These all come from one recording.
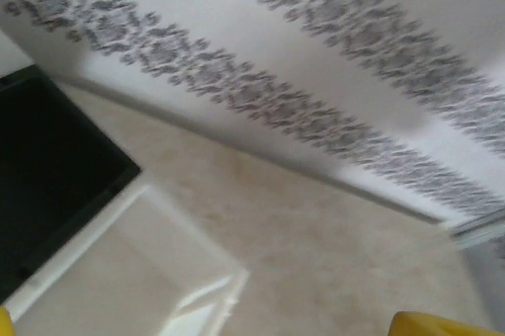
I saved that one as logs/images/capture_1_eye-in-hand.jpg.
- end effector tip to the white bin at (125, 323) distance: 25.3 centimetres
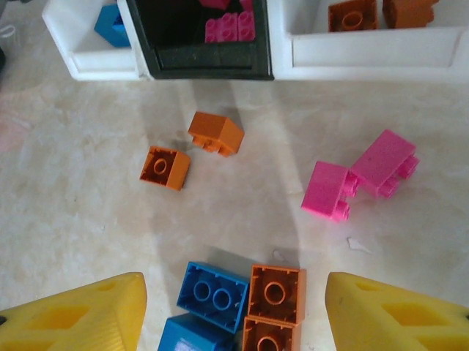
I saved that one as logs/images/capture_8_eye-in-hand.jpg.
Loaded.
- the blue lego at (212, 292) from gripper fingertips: 11.1 centimetres
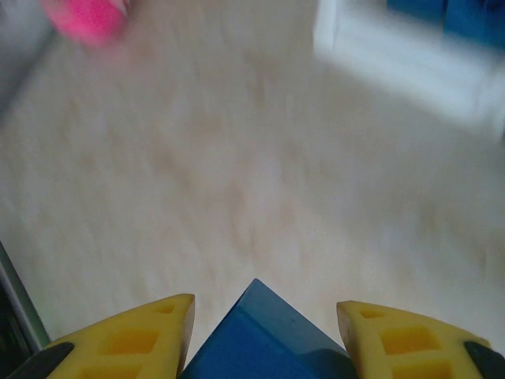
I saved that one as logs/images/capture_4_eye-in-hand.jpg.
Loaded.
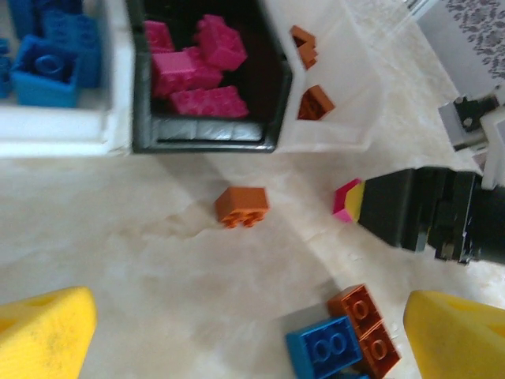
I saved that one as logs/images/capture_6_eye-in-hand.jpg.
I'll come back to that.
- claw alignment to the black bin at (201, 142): 3.6 centimetres to the left and 0.3 centimetres up
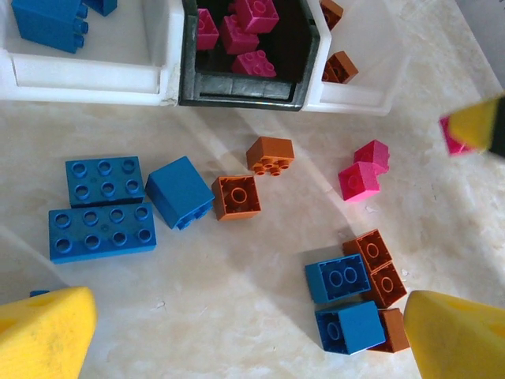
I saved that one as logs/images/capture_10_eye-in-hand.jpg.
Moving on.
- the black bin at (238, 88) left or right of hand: left
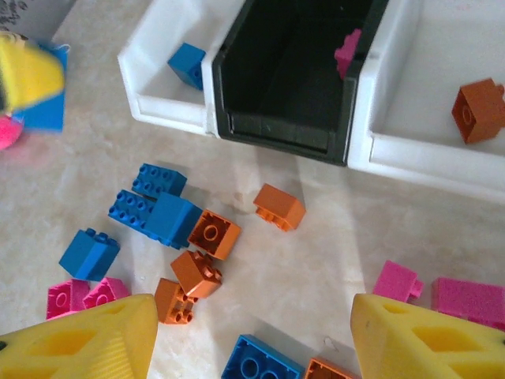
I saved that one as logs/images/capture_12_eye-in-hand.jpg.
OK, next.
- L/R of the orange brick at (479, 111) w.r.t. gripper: right
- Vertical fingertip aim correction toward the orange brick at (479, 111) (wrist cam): up
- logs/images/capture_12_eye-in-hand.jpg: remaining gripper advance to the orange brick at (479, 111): 13.9 centimetres
